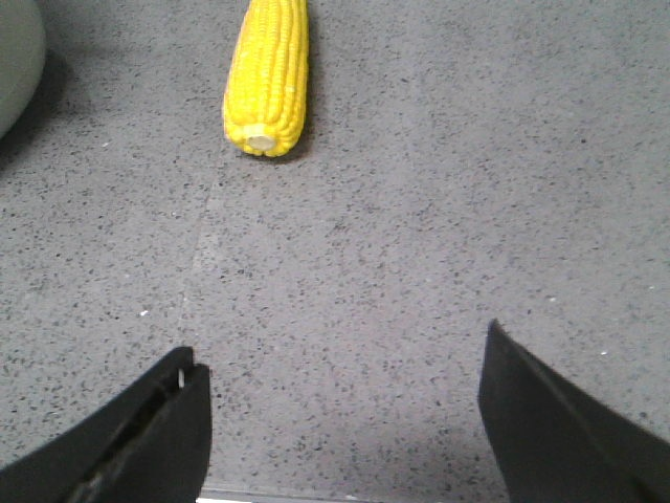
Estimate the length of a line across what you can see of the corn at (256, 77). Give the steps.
True span ≈ 5.2 cm
Edge pixels: (228, 76), (309, 79)
Span in pixels = sqrt((309 - 228)^2 + (79 - 76)^2) = 81 px
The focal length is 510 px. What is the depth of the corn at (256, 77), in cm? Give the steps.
Depth = focal length * true span / span in pixels = 510 * 5.2 / 81 = 32.7 cm
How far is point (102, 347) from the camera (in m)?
0.275
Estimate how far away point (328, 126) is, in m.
0.354
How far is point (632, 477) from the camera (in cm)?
6.4
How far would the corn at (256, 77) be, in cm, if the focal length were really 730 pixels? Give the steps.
Depth = focal length * true span / span in pixels = 730 * 5.2 / 81 = 46.9 cm
